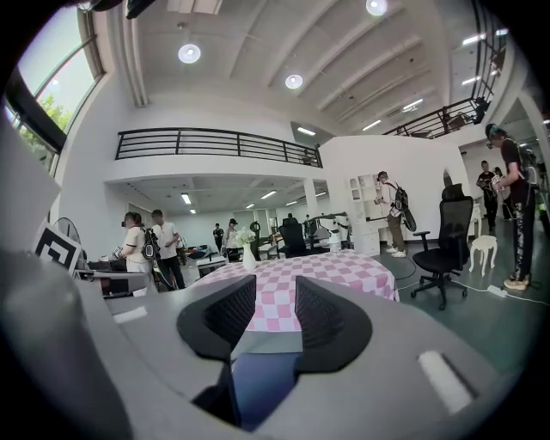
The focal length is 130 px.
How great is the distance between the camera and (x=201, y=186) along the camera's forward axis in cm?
345.8

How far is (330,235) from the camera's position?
2.938 meters

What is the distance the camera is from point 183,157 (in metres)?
2.254

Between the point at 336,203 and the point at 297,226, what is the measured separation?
1.815 m

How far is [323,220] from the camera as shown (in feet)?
10.543

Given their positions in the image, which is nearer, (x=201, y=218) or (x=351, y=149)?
(x=351, y=149)

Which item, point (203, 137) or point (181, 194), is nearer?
point (203, 137)

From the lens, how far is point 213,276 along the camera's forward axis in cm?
86.6

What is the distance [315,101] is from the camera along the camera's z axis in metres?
4.292

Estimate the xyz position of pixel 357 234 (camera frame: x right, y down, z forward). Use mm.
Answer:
(2056, 466, 2870)

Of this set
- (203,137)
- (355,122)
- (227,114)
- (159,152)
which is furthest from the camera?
(355,122)

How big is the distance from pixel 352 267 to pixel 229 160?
2.996 meters

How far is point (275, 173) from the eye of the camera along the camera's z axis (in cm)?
331.1

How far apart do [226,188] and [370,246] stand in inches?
169.74

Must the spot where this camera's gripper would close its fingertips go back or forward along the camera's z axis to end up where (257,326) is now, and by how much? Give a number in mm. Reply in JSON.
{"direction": "forward", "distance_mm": 461}

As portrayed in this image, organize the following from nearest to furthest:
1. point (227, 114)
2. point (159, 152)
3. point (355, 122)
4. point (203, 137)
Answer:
1. point (159, 152)
2. point (203, 137)
3. point (227, 114)
4. point (355, 122)

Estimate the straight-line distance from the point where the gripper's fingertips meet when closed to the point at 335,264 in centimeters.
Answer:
83.5

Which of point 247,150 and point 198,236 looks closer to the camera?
point 247,150

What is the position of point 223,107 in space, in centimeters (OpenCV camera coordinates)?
(-145.4, -313.3, 299.5)

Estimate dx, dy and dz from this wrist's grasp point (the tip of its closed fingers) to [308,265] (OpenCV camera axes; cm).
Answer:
(24.6, 30.1, 74.9)

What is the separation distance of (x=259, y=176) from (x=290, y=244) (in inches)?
72.25

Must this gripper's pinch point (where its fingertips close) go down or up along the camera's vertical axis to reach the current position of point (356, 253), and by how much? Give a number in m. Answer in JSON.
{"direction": "down", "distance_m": 0.239}

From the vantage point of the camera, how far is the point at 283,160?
12.387ft

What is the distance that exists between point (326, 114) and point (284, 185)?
412.3cm

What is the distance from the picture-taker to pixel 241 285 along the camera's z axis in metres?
0.080

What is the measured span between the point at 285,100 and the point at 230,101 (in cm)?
220.7

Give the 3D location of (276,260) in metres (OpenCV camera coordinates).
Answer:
(0.021, 0.405, 1.116)
